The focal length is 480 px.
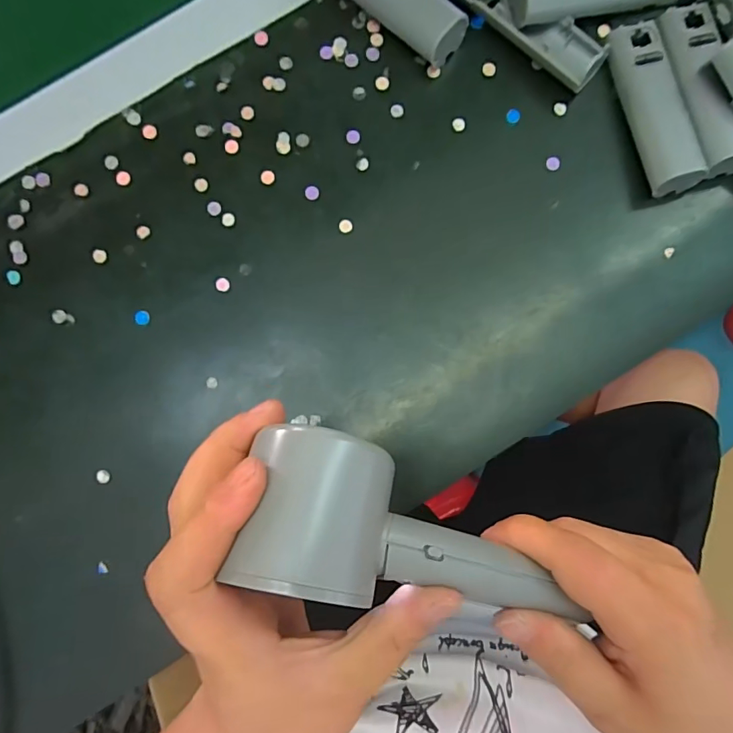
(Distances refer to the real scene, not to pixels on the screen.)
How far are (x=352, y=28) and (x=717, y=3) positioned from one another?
223 millimetres

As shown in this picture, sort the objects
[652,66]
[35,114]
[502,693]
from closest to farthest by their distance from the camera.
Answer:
[502,693]
[652,66]
[35,114]

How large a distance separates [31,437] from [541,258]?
33.1 cm

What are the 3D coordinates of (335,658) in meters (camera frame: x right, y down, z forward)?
(-0.011, 0.109, 0.166)

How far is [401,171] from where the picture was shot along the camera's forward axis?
0.31 m

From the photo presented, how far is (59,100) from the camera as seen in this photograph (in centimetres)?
34.2

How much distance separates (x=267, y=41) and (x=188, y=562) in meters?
0.32

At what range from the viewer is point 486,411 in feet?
0.94

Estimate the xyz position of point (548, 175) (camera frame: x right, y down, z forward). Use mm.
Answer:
(115, -116, 304)

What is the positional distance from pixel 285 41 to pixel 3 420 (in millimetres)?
291

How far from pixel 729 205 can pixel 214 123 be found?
32.9 centimetres

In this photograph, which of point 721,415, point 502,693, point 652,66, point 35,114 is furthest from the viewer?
point 721,415

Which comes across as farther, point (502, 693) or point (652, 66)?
point (652, 66)

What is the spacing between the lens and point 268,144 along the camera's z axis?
31.8 cm

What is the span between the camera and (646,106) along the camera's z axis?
29.6 cm

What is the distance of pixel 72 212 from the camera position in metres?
0.32

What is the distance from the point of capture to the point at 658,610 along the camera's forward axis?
6.19 inches

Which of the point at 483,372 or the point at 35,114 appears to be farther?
the point at 35,114

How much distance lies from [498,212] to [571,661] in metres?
0.25

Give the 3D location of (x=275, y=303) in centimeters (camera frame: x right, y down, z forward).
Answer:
(-5.4, -3.6, 30.2)

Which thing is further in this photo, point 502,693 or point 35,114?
point 35,114

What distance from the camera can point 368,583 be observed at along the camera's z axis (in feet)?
0.53

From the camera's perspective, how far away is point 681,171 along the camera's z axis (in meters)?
0.28
